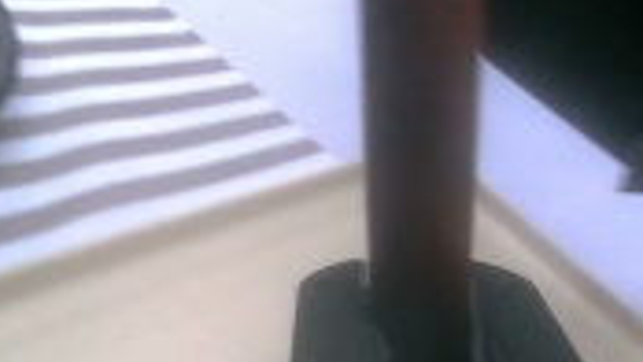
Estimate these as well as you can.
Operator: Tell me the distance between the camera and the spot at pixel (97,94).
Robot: 13.8in
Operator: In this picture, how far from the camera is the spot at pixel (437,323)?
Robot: 3.4in
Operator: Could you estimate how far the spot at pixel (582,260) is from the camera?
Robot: 17.4in
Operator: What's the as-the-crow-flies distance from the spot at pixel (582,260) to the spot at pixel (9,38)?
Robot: 12.2in
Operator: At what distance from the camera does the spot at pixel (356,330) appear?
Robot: 3.4in
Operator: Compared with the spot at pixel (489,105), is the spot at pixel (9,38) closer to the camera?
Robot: Yes
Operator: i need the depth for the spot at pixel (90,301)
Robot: 9.9in
